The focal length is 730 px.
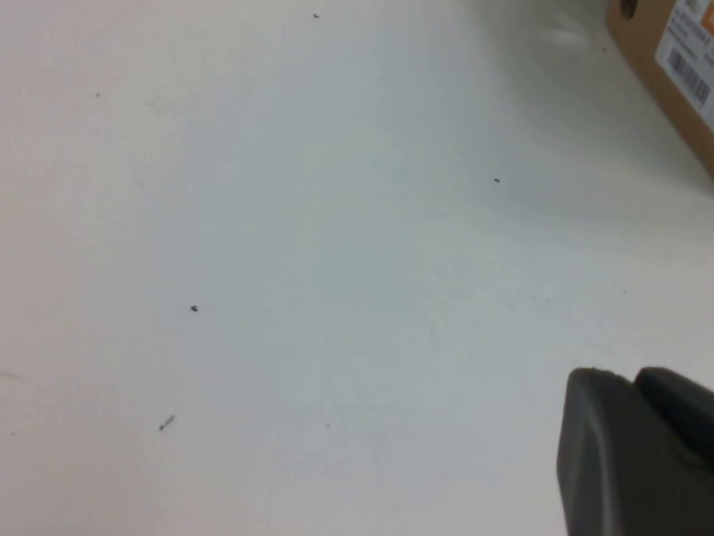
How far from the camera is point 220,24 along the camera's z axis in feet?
1.440

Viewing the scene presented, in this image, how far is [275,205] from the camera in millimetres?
324

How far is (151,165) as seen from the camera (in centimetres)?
33.2

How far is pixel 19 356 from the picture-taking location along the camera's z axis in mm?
247

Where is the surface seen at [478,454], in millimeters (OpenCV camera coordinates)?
(40, 62, 245)

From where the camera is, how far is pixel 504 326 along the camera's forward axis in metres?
0.290

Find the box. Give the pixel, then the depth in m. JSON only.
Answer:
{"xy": [690, 67], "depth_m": 0.411}

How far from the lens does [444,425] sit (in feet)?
0.825

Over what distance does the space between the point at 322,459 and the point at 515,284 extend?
12.1cm

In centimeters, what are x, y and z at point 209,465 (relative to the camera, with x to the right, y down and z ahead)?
(-4.6, 6.1, 22.7)

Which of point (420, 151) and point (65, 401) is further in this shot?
point (420, 151)

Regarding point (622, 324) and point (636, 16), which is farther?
point (636, 16)

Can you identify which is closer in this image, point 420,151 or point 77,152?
point 77,152

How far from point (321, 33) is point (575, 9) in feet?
0.668

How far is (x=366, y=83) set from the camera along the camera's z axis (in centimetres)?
41.4

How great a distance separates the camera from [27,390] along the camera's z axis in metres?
0.238

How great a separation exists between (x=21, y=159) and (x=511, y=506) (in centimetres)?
24.7

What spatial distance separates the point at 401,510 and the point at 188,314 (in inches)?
4.14
